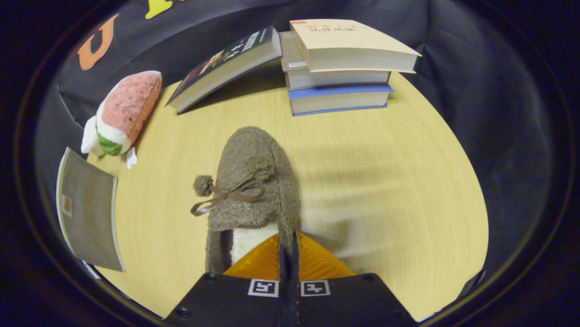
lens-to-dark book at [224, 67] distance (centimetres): 22.5
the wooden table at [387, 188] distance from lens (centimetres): 17.5
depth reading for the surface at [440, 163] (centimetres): 17.8
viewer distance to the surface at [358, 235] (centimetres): 15.5
